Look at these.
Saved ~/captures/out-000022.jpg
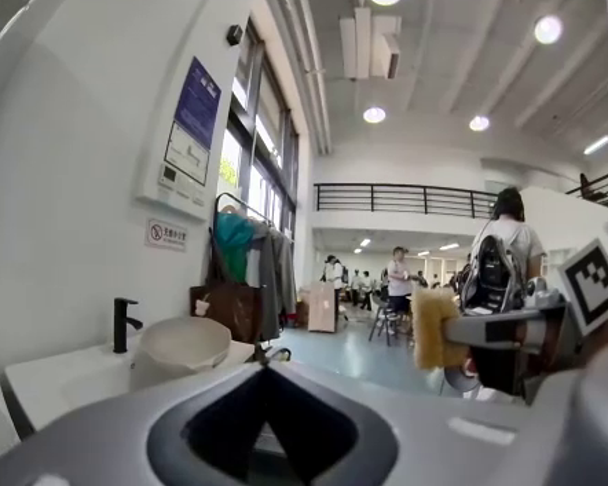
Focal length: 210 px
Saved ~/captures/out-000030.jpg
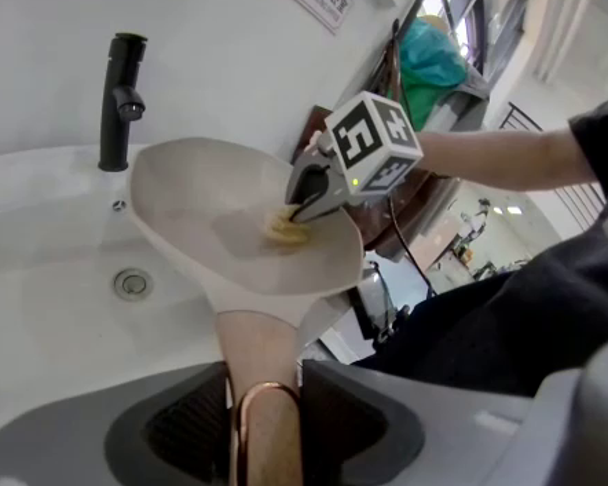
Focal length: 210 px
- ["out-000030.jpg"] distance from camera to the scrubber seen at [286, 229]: 0.3m.
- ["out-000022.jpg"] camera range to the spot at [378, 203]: 5.3m.
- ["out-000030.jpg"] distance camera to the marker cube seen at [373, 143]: 0.2m.
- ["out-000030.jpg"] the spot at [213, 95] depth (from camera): 0.3m.
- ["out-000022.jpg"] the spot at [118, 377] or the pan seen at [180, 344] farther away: The pan seen at [180, 344].
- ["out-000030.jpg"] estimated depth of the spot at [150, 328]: 0.2m.
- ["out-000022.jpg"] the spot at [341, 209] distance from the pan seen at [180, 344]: 5.1m.
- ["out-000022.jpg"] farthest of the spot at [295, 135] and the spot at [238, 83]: The spot at [295, 135].
